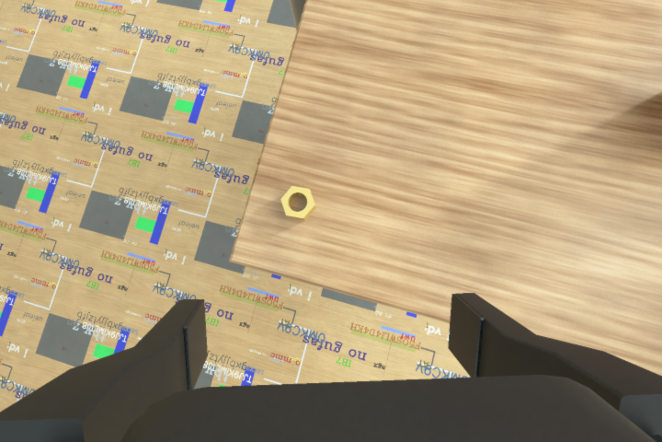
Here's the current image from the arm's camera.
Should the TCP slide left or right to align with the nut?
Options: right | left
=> left
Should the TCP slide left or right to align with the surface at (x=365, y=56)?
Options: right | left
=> right
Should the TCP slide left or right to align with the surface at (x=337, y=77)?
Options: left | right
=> right
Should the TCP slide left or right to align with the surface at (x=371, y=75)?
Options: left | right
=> right
